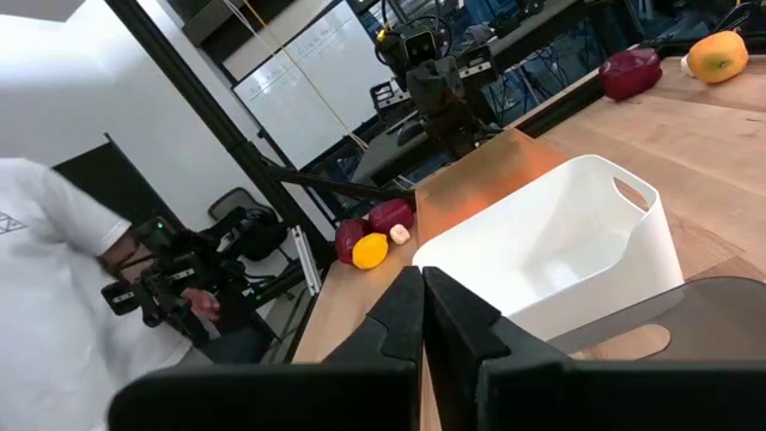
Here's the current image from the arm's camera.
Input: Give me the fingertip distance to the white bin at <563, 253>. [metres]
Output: 0.324 meters.
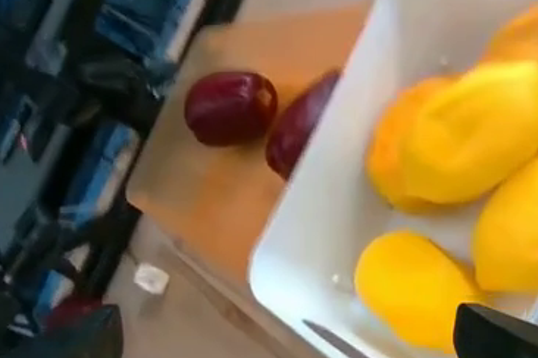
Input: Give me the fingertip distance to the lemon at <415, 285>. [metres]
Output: 0.127 meters.
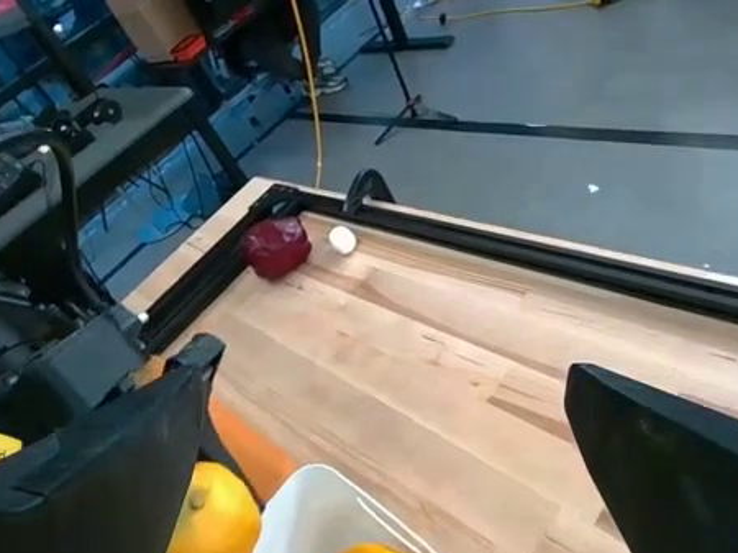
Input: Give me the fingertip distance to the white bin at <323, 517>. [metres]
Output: 0.302 meters.
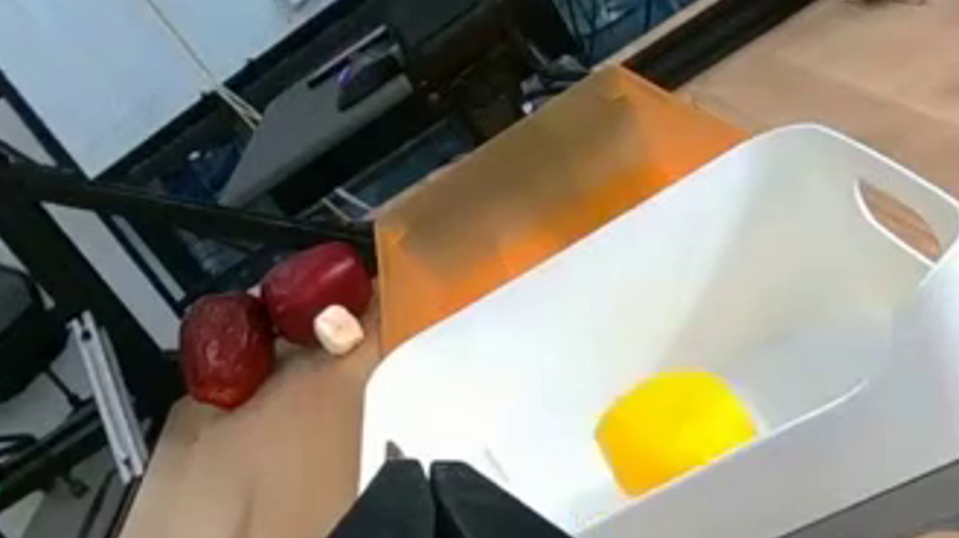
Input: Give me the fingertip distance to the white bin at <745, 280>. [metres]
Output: 0.308 meters.
